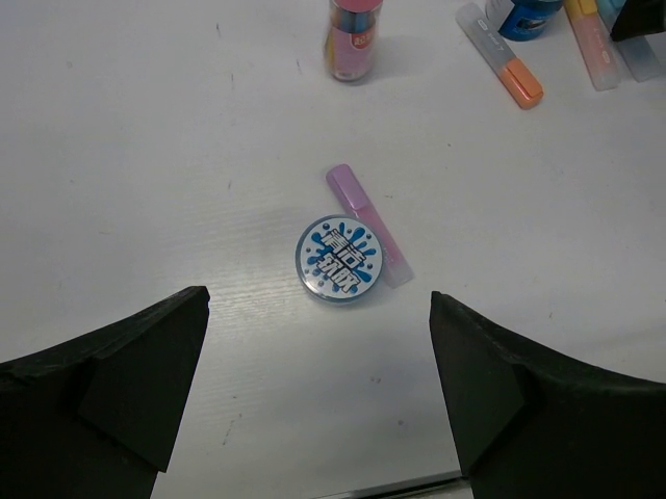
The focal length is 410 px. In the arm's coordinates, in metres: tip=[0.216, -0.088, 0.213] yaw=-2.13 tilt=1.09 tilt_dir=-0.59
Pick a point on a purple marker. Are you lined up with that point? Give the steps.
Purple marker: at (357, 205)
Going straight down, the gripper lands at: (312, 320)
Offset right in the image ≈ 0.037 m
Offset up in the image ≈ 0.097 m
Image right, in the arm's axes = (cos(yaw), sin(yaw)) = (cos(-2.13), sin(-2.13)) = (-0.531, -0.848)
Image up, in the arm's axes = (-sin(yaw), cos(yaw)) = (0.848, -0.531)
Move = offset right * image right + offset up * image up = 0.037 * (-0.531, -0.848) + 0.097 * (0.848, -0.531) = (0.063, -0.083) m
New position = tip + move = (0.216, -0.088) + (0.063, -0.083) = (0.279, -0.171) m
Length of the move = sqrt(0.063^2 + (-0.083)^2) = 0.104 m
Lined up (within 0.02 m)? 0.104 >= 0.02, so no
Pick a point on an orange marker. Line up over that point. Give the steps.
Orange marker: at (521, 83)
Going straight down, the gripper lands at: (312, 320)
Offset right in the image ≈ 0.190 m
Offset up in the image ≈ 0.219 m
Image right, in the arm's axes = (cos(yaw), sin(yaw)) = (cos(-2.13), sin(-2.13)) = (-0.531, -0.848)
Image up, in the arm's axes = (-sin(yaw), cos(yaw)) = (0.848, -0.531)
Move = offset right * image right + offset up * image up = 0.190 * (-0.531, -0.848) + 0.219 * (0.848, -0.531) = (0.085, -0.277) m
New position = tip + move = (0.216, -0.088) + (0.085, -0.277) = (0.301, -0.365) m
Length of the move = sqrt(0.085^2 + (-0.277)^2) = 0.290 m
Lined up to begin with (within 0.02 m)? 0.290 >= 0.02, so no
